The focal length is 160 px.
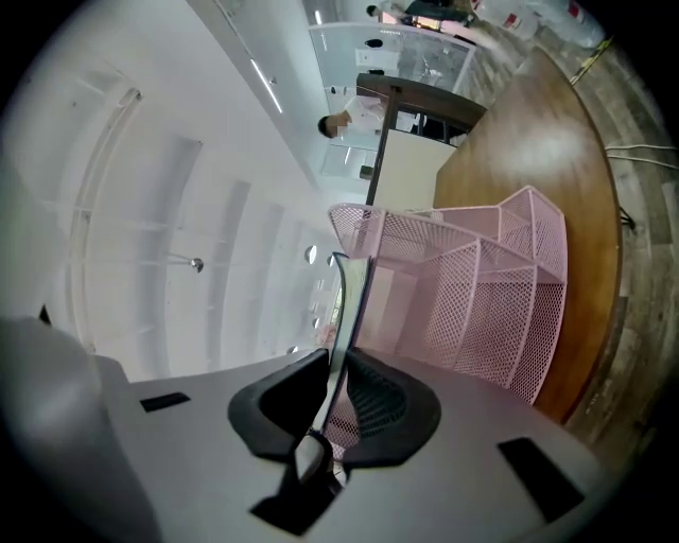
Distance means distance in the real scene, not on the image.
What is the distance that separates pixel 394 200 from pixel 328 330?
0.600 metres

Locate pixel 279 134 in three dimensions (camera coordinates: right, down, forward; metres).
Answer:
(-0.667, -1.544, 1.444)

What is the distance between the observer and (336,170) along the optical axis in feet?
11.042

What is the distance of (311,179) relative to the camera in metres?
2.716

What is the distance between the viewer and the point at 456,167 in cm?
42.0

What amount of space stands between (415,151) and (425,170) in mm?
123

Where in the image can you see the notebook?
[348,309]

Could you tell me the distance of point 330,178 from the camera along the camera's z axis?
316.2 centimetres

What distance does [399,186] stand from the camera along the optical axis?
651 mm

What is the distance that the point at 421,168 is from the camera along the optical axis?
2.083 ft

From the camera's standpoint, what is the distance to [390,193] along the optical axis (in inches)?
25.90

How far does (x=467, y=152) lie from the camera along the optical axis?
34.9 cm

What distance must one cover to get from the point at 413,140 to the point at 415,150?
6.9 centimetres

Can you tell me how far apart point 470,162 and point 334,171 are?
3.651 meters

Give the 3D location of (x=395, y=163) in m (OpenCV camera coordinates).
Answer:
(0.271, -0.503, 0.658)
